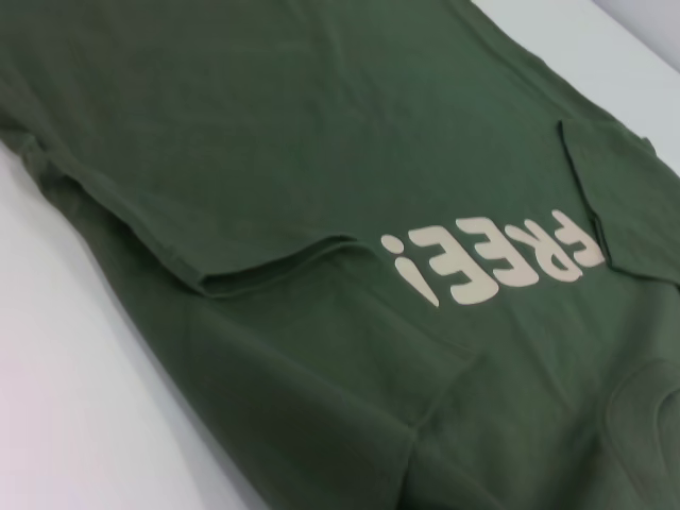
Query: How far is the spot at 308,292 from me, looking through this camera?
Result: 29.6 cm
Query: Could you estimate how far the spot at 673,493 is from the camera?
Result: 30.5 cm
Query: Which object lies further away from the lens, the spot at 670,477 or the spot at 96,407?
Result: the spot at 670,477
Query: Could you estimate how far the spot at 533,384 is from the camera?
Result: 32.0 cm
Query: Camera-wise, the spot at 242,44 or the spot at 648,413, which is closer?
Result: the spot at 648,413
